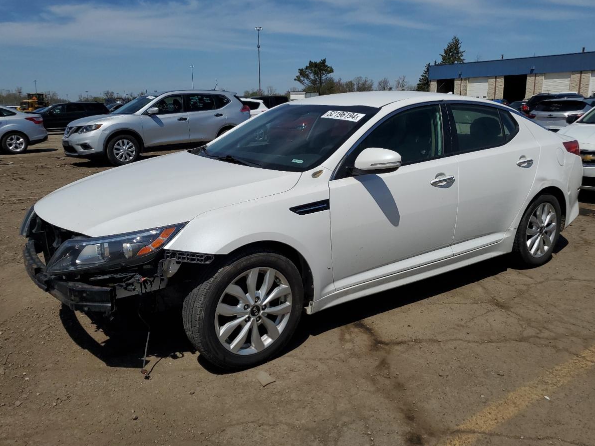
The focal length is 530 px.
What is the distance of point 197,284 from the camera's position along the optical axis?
3123mm

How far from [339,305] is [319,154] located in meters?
1.40

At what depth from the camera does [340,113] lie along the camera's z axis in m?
4.13

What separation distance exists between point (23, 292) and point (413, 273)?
11.0 ft

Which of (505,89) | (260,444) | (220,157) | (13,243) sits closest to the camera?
(260,444)

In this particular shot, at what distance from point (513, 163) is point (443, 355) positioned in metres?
1.97

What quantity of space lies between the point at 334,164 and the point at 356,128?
42 cm

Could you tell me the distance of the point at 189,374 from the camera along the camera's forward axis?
3380 mm

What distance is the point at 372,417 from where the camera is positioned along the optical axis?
2.95m

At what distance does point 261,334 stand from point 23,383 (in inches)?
59.5

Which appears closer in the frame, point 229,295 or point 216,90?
point 229,295

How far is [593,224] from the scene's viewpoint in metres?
6.93

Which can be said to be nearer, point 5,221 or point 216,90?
point 5,221

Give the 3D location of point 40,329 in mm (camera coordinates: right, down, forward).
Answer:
(-1935, 800, 3980)

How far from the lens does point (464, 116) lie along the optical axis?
4550 millimetres

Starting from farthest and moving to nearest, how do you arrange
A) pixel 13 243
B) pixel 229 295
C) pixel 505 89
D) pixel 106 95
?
pixel 106 95 > pixel 505 89 > pixel 13 243 > pixel 229 295

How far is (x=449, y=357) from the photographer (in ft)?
11.8

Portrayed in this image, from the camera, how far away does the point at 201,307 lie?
3084mm

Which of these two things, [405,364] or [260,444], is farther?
[405,364]

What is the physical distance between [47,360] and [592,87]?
55420 mm

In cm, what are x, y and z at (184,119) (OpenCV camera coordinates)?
(-276, -252, 1282)

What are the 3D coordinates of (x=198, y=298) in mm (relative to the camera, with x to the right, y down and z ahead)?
(-582, 440, 3095)

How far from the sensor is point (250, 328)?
11.0 ft
